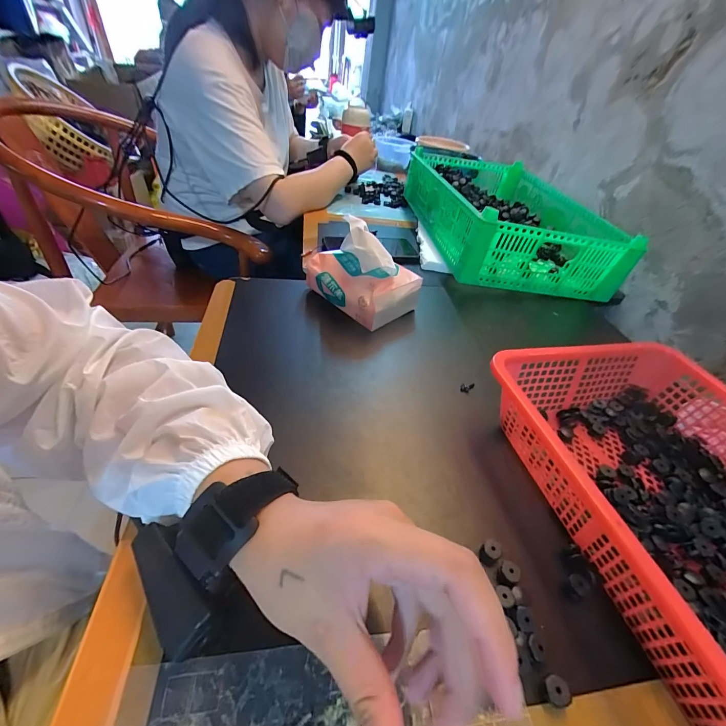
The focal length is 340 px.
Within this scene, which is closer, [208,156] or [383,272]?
[383,272]

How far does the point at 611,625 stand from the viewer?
0.728ft

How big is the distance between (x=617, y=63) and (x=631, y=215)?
0.31 meters

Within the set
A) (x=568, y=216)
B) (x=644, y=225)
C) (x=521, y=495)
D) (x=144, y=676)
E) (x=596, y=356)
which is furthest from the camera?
(x=568, y=216)

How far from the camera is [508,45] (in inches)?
40.15

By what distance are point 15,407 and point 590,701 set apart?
40.0 cm

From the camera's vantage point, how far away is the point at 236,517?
178 mm

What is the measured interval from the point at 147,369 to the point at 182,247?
2.663ft

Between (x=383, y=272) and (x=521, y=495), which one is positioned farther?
(x=383, y=272)

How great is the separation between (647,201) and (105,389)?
2.730 ft

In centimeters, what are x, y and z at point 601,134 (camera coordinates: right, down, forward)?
(47.9, -45.9, 67.9)

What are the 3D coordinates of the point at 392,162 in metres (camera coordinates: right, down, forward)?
(0.094, -0.642, 1.081)

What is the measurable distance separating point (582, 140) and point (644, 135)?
0.553 feet

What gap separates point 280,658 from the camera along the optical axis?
0.19 metres

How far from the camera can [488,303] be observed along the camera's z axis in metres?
0.53

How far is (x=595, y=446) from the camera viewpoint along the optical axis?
1.097 feet

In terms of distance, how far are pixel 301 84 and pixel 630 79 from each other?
1108 mm

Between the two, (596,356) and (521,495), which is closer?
(521,495)

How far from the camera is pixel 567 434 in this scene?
33.1cm

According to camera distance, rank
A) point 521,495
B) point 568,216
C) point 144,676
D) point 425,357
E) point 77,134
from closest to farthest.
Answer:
point 144,676
point 521,495
point 425,357
point 568,216
point 77,134

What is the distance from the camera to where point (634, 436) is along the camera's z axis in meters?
0.33

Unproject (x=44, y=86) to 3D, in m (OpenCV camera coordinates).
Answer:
(-1.289, -1.119, 1.364)

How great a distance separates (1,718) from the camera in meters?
0.23
